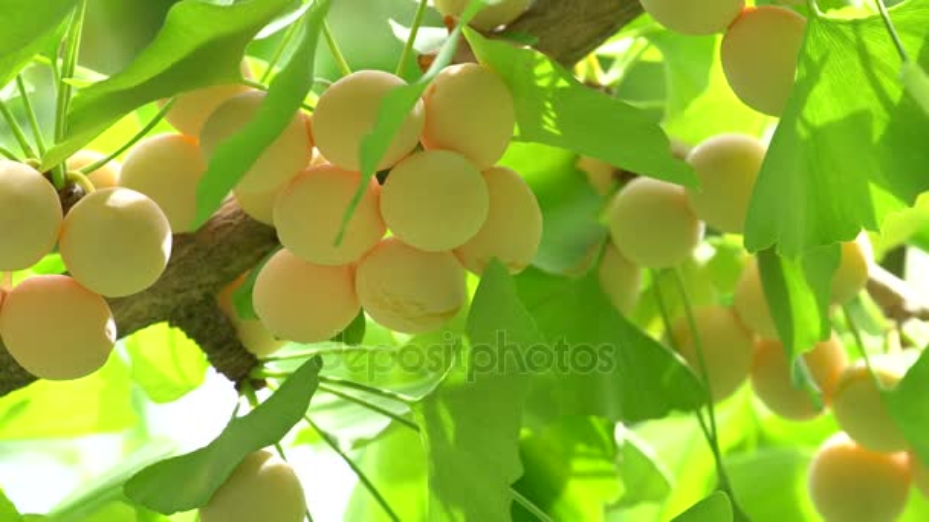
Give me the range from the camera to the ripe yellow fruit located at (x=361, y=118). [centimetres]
43 centimetres

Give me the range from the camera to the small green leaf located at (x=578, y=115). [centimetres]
43 centimetres

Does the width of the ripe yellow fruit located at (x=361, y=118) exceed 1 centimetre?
Yes

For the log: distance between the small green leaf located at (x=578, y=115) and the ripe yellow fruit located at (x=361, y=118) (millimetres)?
46 millimetres

